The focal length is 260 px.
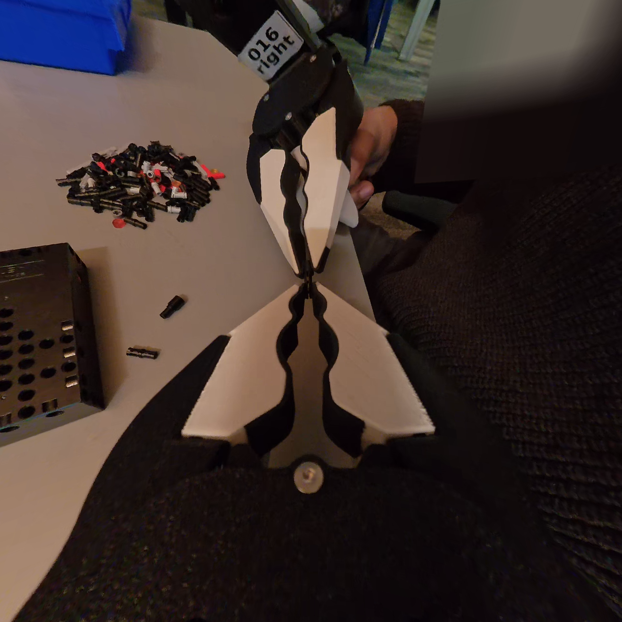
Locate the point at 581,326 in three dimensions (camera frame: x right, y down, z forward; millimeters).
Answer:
(126, 7, 122)

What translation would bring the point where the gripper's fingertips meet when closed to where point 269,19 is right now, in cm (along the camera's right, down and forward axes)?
(-2.5, -16.4, 0.7)

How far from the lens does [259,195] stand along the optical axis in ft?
0.607

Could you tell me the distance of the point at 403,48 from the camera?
2.885 m

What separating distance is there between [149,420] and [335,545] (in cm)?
5.2

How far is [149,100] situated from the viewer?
0.302m

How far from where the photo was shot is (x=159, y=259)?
0.200m

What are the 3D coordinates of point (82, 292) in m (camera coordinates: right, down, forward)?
(-0.142, -0.012, 0.162)

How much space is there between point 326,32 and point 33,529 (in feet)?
7.196

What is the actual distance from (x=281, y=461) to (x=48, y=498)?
4.32 inches

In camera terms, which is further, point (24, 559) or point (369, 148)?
point (369, 148)

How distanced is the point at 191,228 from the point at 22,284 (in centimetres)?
11.2

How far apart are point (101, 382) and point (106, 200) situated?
5.90 inches

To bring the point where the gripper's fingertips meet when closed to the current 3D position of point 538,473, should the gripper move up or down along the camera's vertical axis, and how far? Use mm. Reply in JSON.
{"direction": "down", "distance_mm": 85}

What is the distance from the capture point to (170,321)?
17.7 cm

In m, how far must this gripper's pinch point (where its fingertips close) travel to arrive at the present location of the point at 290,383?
0.084

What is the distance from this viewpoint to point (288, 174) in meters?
0.180

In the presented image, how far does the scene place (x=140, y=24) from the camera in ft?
1.297

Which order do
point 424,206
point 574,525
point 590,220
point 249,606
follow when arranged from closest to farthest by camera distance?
point 249,606 < point 574,525 < point 590,220 < point 424,206

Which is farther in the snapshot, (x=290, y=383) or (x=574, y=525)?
(x=574, y=525)

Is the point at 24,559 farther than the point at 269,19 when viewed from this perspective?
No

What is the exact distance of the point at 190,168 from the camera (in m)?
0.254

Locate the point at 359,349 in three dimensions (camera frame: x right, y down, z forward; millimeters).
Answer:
(16, 13, 89)

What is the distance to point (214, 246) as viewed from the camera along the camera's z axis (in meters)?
0.217

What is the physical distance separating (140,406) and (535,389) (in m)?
0.209

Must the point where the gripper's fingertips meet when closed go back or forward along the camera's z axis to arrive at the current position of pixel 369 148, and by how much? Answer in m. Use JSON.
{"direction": "forward", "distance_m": 0.031}

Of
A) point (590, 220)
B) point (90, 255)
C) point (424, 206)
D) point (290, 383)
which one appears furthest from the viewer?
point (424, 206)
